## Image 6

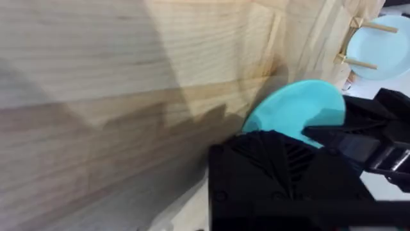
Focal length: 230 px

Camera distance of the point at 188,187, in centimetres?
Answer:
about 16.2 cm
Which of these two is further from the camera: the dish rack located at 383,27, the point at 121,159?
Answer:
the dish rack located at 383,27
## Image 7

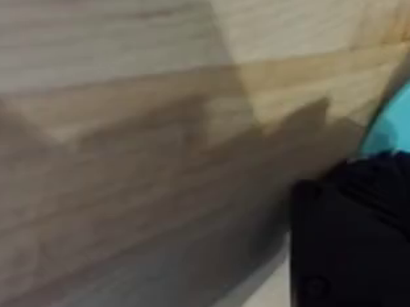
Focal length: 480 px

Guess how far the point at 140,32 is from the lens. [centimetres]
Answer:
about 8.5 cm
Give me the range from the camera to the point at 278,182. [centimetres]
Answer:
about 15.0 cm
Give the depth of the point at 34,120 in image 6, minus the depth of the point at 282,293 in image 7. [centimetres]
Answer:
-13.6 cm
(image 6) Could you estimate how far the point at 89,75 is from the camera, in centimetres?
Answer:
about 7.1 cm
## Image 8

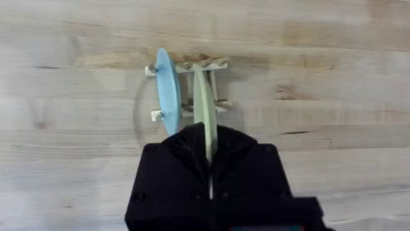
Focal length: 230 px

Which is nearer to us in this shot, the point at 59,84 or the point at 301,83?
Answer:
the point at 59,84
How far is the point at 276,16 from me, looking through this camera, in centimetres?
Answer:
about 38.9 cm
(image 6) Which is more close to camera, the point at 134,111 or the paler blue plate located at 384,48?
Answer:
the point at 134,111
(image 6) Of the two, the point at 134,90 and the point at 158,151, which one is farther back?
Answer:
the point at 158,151
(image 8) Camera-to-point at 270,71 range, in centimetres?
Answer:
about 39.6 cm
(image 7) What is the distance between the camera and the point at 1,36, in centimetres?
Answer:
about 7.0 cm
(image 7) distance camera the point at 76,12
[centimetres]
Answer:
about 7.5 cm
